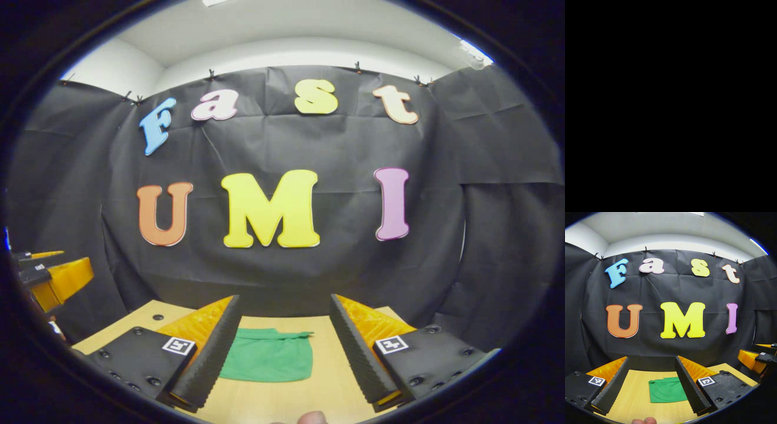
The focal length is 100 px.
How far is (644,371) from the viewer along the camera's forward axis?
61.1 cm

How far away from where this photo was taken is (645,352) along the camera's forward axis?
0.632 metres

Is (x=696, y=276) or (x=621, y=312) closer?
(x=621, y=312)

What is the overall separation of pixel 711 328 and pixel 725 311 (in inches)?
8.04

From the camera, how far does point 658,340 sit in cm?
64.8

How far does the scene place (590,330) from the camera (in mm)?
532

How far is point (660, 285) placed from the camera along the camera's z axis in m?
0.680

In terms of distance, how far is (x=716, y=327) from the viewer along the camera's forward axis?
0.700m

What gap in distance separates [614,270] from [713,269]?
3.095 feet

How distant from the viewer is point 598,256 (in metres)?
0.581

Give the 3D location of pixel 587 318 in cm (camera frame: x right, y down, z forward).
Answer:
(-65.2, -0.2, 52.5)

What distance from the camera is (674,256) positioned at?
2.372ft

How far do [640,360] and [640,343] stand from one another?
0.166m

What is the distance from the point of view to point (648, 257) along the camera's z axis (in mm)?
700

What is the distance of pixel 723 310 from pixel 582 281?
1252 millimetres

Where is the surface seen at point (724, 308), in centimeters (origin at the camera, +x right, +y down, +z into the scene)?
(45.7, -9.2, 71.4)

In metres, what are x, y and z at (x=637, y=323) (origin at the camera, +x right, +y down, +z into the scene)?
(-0.238, 0.045, 0.643)

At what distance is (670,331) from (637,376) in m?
0.454

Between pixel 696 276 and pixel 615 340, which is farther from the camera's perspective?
pixel 696 276

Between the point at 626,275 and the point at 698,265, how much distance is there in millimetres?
662

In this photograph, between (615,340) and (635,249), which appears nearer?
(615,340)
